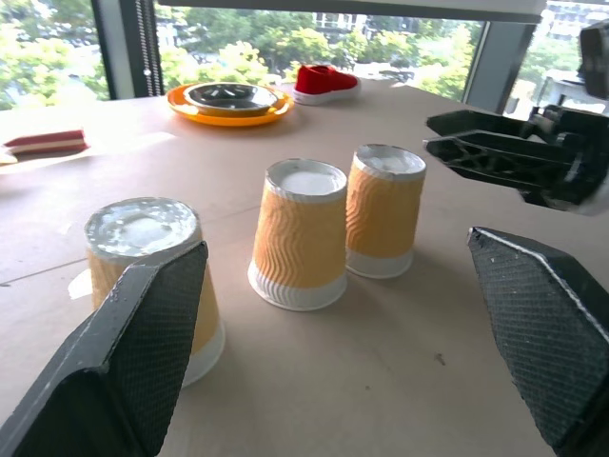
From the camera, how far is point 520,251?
0.078m

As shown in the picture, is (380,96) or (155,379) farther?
(380,96)

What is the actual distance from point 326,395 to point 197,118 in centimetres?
45.0

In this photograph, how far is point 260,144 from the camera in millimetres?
502

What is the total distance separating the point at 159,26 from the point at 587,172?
838 millimetres

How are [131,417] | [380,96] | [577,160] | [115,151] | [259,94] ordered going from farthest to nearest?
[380,96] > [259,94] > [115,151] > [577,160] > [131,417]

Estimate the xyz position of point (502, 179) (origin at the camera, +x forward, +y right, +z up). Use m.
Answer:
(0.249, 0.130, 0.032)

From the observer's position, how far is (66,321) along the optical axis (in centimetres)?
23.0

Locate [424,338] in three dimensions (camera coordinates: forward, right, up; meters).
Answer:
(0.245, 0.077, -0.073)

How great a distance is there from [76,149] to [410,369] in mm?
437

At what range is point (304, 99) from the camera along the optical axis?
67.5cm

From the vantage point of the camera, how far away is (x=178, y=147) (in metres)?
0.470

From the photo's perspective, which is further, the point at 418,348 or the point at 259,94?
the point at 259,94

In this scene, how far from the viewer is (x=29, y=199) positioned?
345mm

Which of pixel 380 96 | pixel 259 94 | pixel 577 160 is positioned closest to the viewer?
pixel 577 160

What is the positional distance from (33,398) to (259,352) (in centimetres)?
17.9

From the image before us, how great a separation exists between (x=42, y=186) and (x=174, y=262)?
1.226 feet

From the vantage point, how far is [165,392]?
0.235 feet

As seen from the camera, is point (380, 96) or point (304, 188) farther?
point (380, 96)

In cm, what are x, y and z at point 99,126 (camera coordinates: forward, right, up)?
(50.9, -28.5, 13.8)

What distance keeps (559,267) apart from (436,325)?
0.657ft

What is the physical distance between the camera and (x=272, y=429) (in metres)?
0.186

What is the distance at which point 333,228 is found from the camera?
246 millimetres
